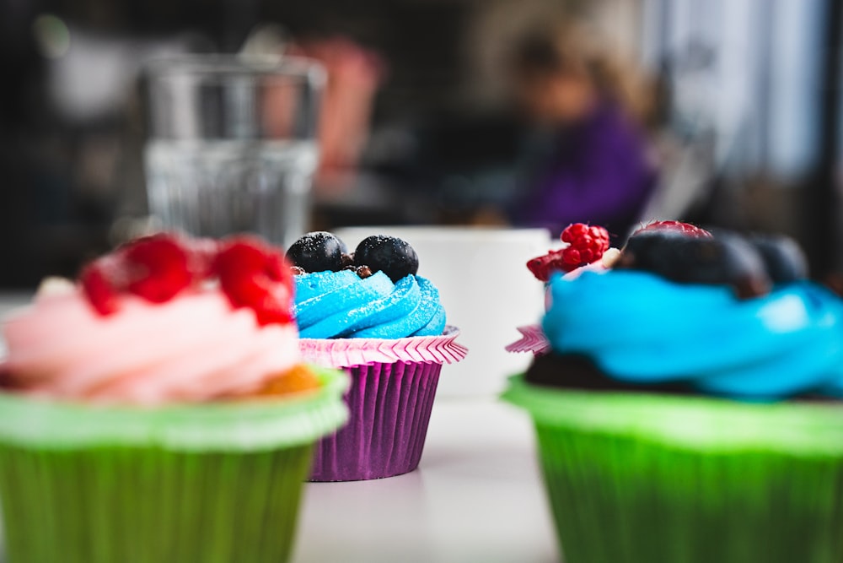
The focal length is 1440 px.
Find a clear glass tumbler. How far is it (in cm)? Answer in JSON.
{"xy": [232, 144], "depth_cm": 76.4}
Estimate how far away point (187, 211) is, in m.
0.768
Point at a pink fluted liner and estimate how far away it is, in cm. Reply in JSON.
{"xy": [383, 349], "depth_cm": 48.0}
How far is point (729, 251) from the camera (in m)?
0.381
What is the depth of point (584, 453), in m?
0.389
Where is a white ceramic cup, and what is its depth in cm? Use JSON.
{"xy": [476, 294], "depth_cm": 58.5}
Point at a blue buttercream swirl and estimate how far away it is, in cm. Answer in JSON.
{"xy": [366, 305], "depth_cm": 47.6}
